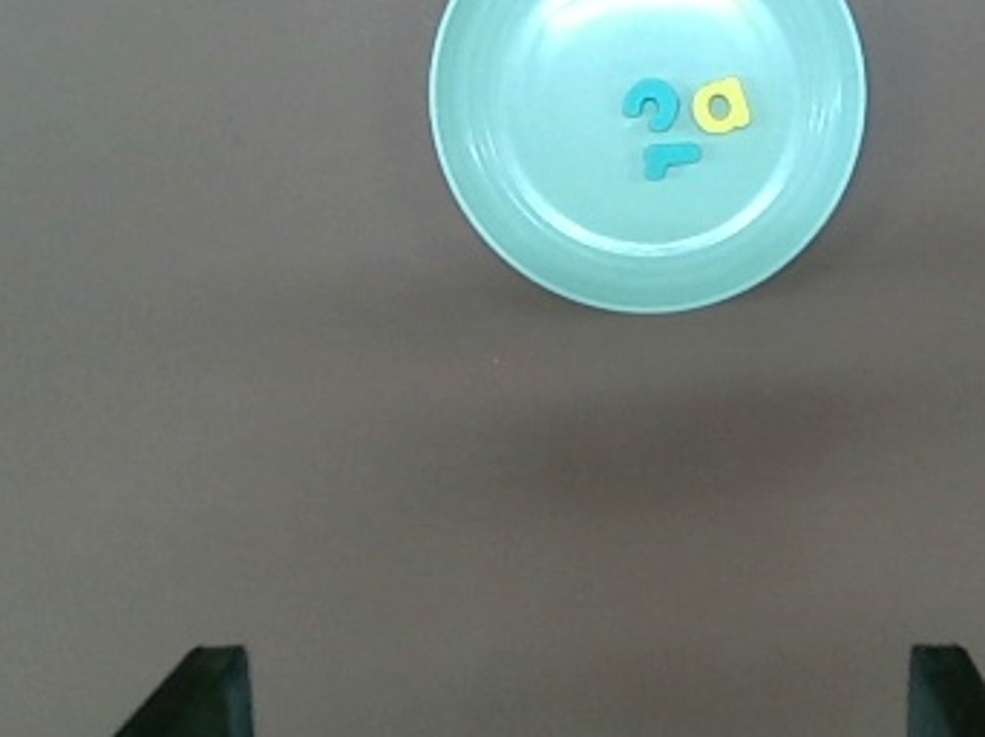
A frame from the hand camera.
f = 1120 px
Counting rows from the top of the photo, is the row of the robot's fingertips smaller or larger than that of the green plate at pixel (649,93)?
The row number is larger for the robot's fingertips.
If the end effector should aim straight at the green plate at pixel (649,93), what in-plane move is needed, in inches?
0.3 inches right and 4.0 inches up, roughly.
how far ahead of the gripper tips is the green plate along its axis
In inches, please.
14.5 inches ahead.
